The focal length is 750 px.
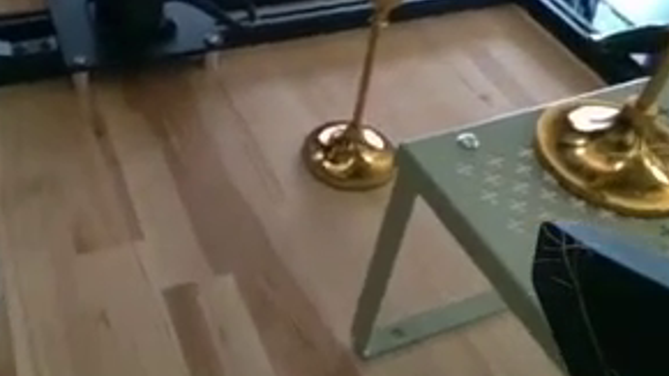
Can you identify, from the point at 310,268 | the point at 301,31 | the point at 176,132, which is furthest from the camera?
the point at 301,31

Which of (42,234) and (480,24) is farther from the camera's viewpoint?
(480,24)

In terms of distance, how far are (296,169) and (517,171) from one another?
0.227m

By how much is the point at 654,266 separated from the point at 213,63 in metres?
0.537

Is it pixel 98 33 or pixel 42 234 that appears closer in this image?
pixel 42 234

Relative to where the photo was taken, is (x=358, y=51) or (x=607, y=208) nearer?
(x=607, y=208)

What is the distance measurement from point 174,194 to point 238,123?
0.292 feet

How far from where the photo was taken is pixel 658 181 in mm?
331

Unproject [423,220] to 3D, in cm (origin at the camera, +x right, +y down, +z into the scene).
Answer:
(5.6, 2.0, 51.7)

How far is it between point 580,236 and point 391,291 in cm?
37.0

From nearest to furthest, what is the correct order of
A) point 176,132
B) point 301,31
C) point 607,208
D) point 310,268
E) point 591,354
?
point 591,354 < point 607,208 < point 310,268 < point 176,132 < point 301,31

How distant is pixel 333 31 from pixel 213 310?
31.4 centimetres

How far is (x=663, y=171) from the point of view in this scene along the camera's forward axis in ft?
1.094

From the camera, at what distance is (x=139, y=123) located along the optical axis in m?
0.543

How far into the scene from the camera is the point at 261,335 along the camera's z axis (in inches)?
17.13

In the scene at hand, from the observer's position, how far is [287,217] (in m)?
0.500

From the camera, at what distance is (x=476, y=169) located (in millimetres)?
330

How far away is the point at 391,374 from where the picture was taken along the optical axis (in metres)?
0.433

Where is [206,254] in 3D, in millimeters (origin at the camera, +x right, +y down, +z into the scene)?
(-81, 42, 467)

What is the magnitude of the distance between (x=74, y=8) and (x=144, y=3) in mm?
75

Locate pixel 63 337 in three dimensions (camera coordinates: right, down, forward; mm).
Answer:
(-153, 85, 410)

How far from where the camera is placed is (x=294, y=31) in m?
0.645

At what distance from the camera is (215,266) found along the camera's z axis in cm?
46.3
